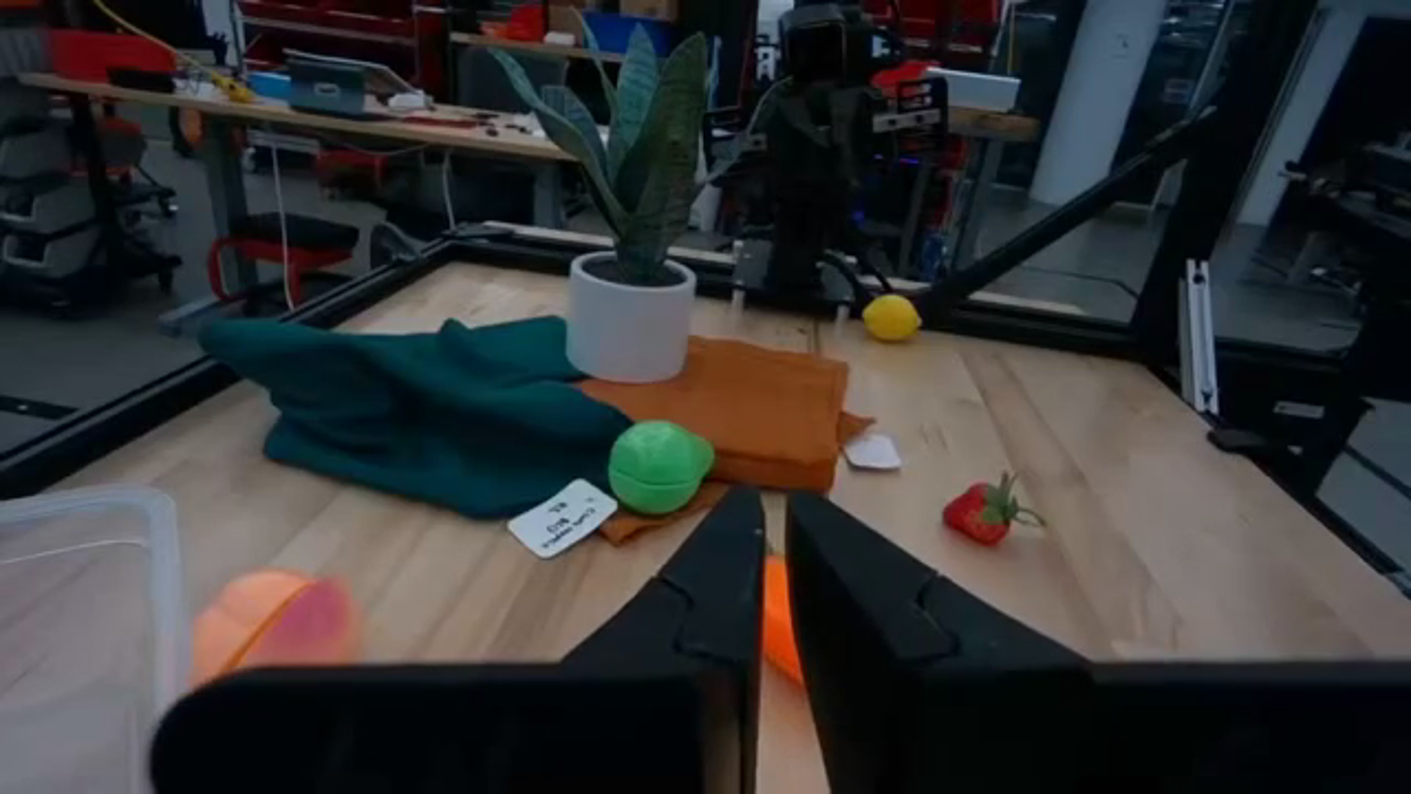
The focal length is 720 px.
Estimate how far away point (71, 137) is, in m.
2.700
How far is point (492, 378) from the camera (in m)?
0.494
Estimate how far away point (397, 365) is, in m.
0.399
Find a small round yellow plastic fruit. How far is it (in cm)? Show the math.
Pixel: (889, 316)
Opposite edges: (863, 318), (920, 318)
Size in pixels = 920 - 863 = 57 px
Real size ≈ 5.5 cm
Depth = focal length · real size / size in pixels = 720 · 5.5 / 57 = 69.5 cm
